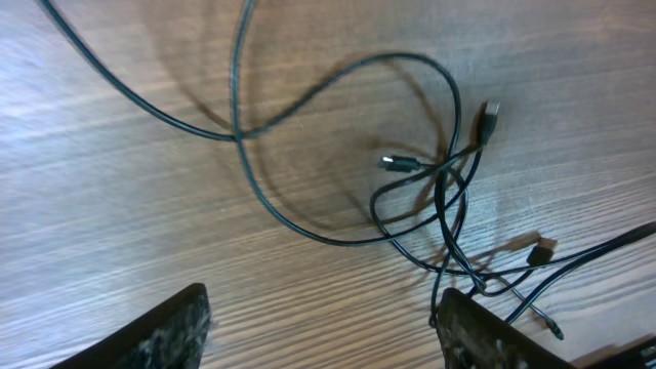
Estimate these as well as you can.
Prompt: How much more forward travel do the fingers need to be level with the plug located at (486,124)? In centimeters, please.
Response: 14.9 centimeters

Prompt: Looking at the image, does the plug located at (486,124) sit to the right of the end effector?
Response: yes

